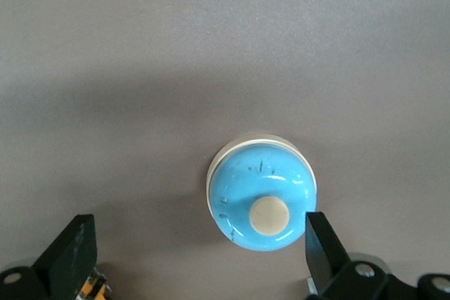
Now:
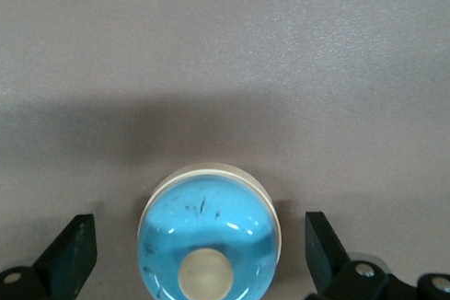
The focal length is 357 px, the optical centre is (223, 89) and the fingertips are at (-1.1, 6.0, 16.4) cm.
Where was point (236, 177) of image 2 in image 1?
[279, 143]
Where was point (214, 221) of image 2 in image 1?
[271, 176]
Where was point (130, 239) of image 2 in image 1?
[199, 196]
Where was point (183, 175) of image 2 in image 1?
[239, 145]
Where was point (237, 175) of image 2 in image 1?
[279, 142]
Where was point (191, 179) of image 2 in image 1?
[247, 147]
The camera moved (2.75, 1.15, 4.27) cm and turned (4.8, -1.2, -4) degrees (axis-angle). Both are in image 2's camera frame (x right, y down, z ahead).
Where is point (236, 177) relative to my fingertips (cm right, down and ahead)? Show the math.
Same point in image 1: (279, 143)
Lens distortion: small
With the camera's turn undone = (279, 143) rotated by (-4.8, 1.2, 4) degrees = (283, 178)
Disparity in x = 283 - 236 = 47 px
Pixels from centre = 283 - 223 = 60 px
Depth = (focal length * move right - pixels from centre * move ahead) / disparity = (357 * 2.75 - 60 * 4.27) / 47 = (981.75 - 256.2) / 47 = 725.55 / 47 = 15.4 cm
Right of the camera = (x - centre x) * depth / focal length = (236 - 223) * 15.4 / 357 = 0.6 cm
Down from the camera = (y - centre y) * depth / focal length = (177 - 89) * 15.4 / 357 = 3.8 cm
From the fingertips = (right, down, depth) - fingertips = (0.6, 3.8, 15.4) - (-1.1, 6.0, 16.4) = (1.7, -2.2, -1.0) cm
Would the fingertips close on that exact spot? no
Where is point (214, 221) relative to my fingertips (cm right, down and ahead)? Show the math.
Same point in image 1: (271, 176)
Lens distortion: small
With the camera's turn undone = (271, 176) rotated by (-4.8, 1.2, 4) degrees = (272, 212)
Disparity in x = 272 - 214 = 58 px
Pixels from centre = 272 - 223 = 49 px
Depth = (focal length * move right - pixels from centre * move ahead) / disparity = (357 * 2.75 - 49 * 4.27) / 58 = (981.75 - 209.23) / 58 = 772.52 / 58 = 13.3 cm
Right of the camera = (x - centre x) * depth / focal length = (214 - 223) * 13.3 / 357 = -0.3 cm
Down from the camera = (y - centre y) * depth / focal length = (221 - 89) * 13.3 / 357 = 4.9 cm
From the fingertips = (right, down, depth) - fingertips = (-0.3, 4.9, 13.3) - (-1.1, 6.0, 16.4) = (0.8, -1.1, -3.1) cm
Would the fingertips close on that exact spot? maybe
